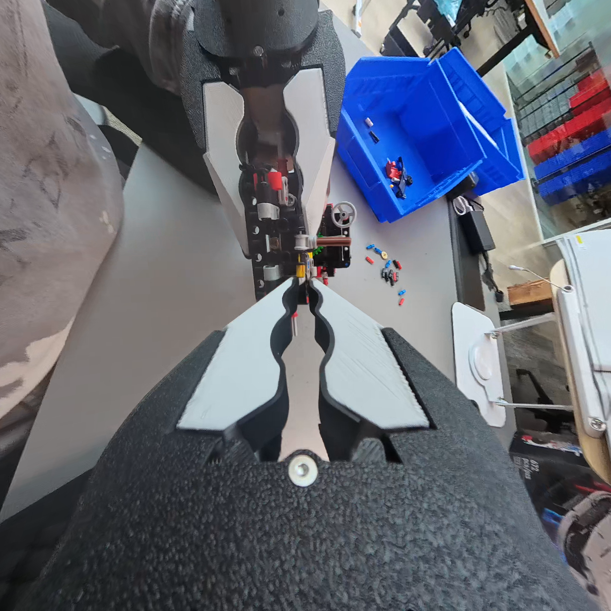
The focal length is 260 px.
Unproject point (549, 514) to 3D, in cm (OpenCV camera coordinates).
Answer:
(40.8, 35.0, 42.8)

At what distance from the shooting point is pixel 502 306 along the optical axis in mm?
2270

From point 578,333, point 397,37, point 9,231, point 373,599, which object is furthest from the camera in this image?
point 397,37

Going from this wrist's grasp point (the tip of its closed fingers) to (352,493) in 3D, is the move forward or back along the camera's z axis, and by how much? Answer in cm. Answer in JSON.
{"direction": "back", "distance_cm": 10.4}

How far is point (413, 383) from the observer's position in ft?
0.246

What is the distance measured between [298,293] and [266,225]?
0.048 m

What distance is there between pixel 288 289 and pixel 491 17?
7.590 m

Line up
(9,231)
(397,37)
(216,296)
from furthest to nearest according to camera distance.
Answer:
(397,37) > (216,296) > (9,231)

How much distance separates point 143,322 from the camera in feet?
0.762

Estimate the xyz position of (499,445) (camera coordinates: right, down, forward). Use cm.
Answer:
(4.6, 3.3, 6.0)

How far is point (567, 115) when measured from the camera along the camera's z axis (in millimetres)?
3681

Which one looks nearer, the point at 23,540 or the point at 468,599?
the point at 468,599

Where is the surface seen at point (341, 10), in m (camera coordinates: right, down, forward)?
(0.274, -2.240, 1.947)

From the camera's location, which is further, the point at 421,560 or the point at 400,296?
the point at 400,296

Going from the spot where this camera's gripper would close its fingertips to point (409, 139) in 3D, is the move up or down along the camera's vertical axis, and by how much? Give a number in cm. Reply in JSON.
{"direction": "up", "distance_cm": 36.0}

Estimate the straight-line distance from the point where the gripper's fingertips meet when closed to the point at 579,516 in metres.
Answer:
0.603

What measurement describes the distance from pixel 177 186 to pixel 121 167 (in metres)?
0.051

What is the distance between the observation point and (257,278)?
15.1 cm

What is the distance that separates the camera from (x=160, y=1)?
0.626 ft

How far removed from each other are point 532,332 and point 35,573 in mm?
3402

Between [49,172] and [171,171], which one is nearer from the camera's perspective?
[49,172]

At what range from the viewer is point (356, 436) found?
0.225 ft

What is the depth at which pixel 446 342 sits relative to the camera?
483mm

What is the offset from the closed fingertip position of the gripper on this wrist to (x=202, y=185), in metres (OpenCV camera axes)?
(-0.116, -0.121, 0.136)

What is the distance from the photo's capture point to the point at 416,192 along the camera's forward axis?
542mm

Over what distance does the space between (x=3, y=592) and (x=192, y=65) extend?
32.6 cm

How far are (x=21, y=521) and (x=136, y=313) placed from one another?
0.486ft
